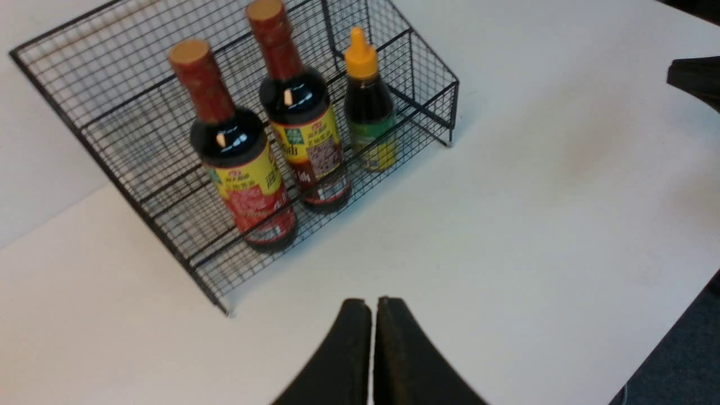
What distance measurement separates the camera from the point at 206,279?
0.587 metres

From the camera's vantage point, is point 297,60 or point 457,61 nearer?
point 297,60

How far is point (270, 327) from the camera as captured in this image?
54.8 cm

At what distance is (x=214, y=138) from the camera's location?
1.353ft

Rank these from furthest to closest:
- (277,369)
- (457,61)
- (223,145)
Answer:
(457,61) > (277,369) > (223,145)

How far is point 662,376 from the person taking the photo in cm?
127.9

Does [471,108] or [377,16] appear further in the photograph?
[377,16]

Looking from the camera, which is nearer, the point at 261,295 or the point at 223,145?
the point at 223,145

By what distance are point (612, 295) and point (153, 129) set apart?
0.595 meters

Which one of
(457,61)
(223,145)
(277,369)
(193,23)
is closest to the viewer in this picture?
(223,145)

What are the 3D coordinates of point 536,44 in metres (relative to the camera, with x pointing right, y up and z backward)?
(0.273, 0.258, -0.801)

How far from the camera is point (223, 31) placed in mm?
676

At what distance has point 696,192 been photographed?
0.619 metres

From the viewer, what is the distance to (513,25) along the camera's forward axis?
836 mm

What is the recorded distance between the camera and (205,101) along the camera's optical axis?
386mm

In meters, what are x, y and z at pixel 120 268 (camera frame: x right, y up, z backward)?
(-0.287, -0.071, -0.604)

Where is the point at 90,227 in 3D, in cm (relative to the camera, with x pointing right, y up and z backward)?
(-34.2, -2.3, -64.3)

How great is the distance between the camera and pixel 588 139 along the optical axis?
680 millimetres

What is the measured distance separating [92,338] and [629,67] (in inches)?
31.47

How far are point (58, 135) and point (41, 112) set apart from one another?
0.036 m

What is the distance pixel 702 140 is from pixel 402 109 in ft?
1.296

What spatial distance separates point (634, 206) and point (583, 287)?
135 millimetres

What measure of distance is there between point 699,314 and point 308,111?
4.472 feet
